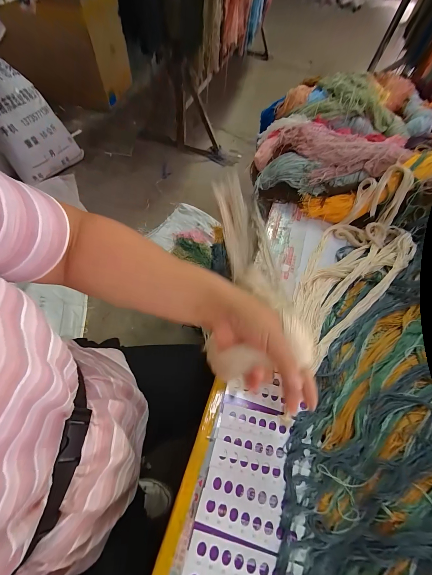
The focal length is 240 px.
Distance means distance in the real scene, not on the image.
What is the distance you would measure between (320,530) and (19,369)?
1.119 feet

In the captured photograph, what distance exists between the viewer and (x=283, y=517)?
0.273 m

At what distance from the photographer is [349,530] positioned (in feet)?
0.845

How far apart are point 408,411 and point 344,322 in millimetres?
134

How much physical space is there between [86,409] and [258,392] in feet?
0.730

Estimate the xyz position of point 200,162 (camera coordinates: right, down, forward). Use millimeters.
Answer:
(-96, -791, 1536)

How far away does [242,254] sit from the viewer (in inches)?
20.84

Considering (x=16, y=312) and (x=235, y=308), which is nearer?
(x=16, y=312)

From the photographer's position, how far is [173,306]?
0.294m

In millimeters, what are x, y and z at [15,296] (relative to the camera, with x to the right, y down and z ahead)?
(-172, 8, 208)

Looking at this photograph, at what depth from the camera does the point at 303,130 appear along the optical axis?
50.1cm

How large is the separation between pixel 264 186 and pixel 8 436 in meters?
0.559

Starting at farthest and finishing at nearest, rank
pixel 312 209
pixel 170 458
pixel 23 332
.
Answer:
pixel 170 458 → pixel 312 209 → pixel 23 332

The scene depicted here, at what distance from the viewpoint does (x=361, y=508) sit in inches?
10.33

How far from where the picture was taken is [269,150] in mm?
557

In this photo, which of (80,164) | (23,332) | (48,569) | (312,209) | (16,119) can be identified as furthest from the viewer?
(80,164)

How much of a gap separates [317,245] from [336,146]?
7.97 inches

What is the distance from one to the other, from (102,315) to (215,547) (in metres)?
0.931

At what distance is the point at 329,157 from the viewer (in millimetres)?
482

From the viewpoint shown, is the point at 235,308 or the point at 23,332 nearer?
the point at 23,332

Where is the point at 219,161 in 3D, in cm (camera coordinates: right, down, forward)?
(2.2, -82.9, 159.5)

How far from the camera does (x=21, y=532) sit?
20.4cm
